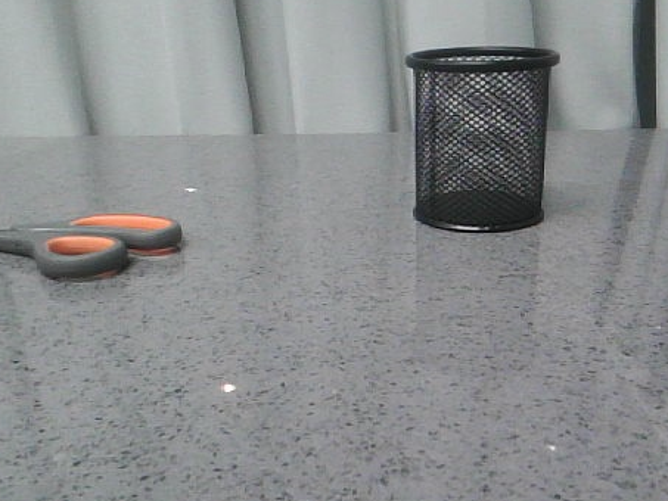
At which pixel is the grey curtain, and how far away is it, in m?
(112, 44), 0.715 m
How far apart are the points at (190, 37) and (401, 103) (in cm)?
21.4
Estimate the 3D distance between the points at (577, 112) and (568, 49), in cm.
6.2
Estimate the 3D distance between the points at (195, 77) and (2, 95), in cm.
18.3
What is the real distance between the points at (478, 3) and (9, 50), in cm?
43.3
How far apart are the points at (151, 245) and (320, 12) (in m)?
0.36
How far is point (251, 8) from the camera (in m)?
0.71
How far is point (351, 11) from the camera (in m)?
0.67
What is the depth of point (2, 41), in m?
0.67
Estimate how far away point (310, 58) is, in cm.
67.6
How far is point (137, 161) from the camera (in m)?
0.75
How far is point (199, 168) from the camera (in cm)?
71.2
